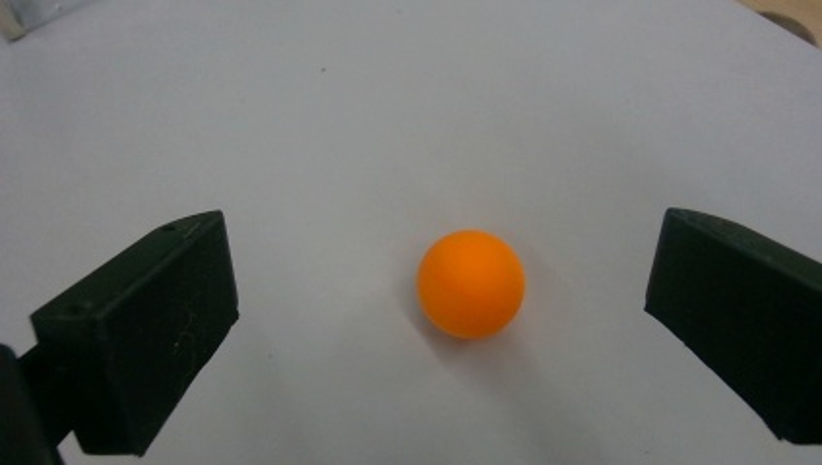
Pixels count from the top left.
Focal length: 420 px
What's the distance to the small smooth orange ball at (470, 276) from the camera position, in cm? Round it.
That's 14 centimeters.
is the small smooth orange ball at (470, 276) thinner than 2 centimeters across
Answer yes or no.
No.
